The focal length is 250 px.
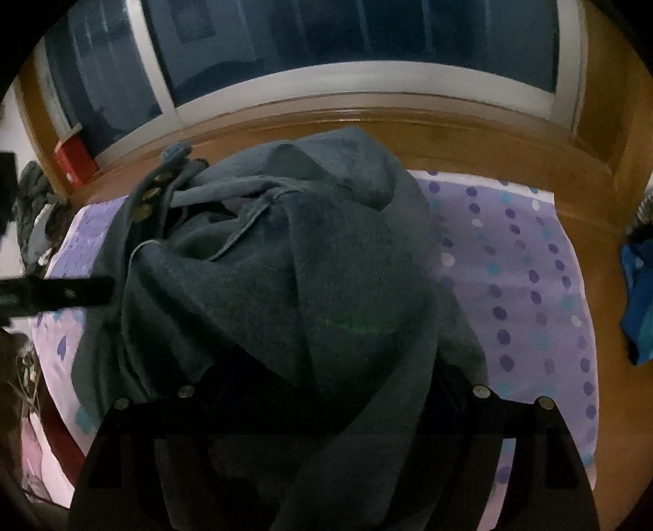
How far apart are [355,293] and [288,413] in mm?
55

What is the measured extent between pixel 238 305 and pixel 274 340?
20 millimetres

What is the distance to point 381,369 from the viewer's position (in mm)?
91

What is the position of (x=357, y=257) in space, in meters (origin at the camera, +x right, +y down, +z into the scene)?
(0.012, -0.007, 0.103)

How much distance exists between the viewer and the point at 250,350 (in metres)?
0.091

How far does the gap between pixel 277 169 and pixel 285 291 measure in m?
0.077

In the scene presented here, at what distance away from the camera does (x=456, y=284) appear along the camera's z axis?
0.146 m

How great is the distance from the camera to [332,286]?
0.099m

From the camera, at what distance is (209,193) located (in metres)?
0.127

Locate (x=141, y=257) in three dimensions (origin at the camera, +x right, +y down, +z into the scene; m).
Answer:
(-0.104, -0.009, 0.111)

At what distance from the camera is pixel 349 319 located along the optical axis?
0.316ft

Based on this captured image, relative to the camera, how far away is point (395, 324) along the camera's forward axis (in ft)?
0.313

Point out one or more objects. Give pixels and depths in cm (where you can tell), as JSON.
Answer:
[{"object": "wooden ledge", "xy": [449, 134]}, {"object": "jacket", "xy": [285, 277], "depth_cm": 10.6}, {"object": "red box", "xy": [75, 161]}, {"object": "dark window", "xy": [327, 36]}]

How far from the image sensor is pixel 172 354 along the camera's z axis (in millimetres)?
104

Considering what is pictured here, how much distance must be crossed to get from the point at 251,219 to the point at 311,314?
56 mm
